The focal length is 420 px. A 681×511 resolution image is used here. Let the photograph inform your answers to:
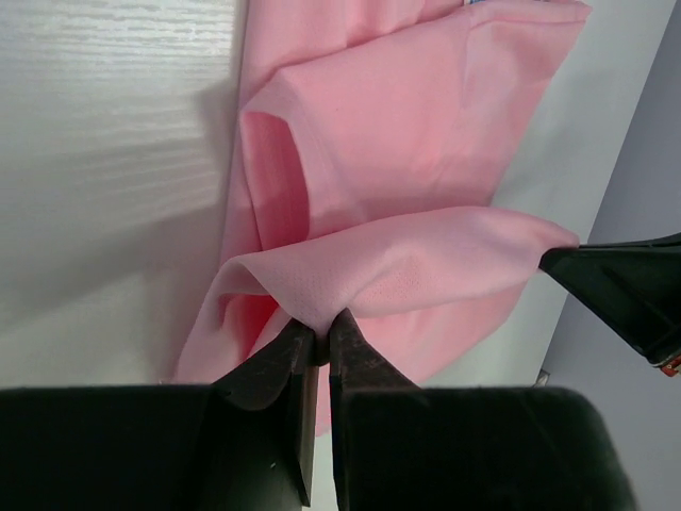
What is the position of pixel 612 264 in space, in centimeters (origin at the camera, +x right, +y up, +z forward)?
(16.1, -0.2, 24.6)

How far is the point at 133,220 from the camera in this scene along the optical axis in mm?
134

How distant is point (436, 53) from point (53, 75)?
0.490 ft

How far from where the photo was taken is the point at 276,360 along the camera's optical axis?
0.091 meters

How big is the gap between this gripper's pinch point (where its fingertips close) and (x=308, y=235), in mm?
35

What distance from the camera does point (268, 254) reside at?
0.143 metres

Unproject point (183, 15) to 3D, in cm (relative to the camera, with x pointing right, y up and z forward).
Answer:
(-4.7, 7.2, 12.1)

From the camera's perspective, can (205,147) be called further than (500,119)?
No

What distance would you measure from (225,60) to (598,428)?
0.461 ft

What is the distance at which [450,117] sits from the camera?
0.708ft

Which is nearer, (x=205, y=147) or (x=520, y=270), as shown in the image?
(x=205, y=147)

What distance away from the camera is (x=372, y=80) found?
6.68 inches

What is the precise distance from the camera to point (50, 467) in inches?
1.19

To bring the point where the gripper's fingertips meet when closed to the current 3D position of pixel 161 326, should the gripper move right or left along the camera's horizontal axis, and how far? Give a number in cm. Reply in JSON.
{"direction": "left", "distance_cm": 6.4}

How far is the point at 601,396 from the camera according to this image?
714 millimetres

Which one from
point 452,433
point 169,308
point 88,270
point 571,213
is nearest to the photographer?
point 452,433

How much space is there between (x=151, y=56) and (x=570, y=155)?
40.6 centimetres

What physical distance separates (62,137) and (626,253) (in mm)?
278

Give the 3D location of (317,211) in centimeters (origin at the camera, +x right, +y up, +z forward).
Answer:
(-1.0, 2.0, 16.9)

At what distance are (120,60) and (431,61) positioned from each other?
0.130 metres

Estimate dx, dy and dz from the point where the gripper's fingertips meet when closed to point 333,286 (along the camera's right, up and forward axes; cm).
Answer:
(0.3, 0.9, -2.2)

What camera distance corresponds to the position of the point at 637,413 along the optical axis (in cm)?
67.8

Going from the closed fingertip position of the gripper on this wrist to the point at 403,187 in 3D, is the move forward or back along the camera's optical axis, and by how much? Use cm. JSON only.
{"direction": "forward", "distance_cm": 6.8}

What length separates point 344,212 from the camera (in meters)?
0.183

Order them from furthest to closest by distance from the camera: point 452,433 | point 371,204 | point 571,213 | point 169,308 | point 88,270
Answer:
point 571,213
point 371,204
point 169,308
point 88,270
point 452,433

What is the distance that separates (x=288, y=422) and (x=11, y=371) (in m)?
0.108
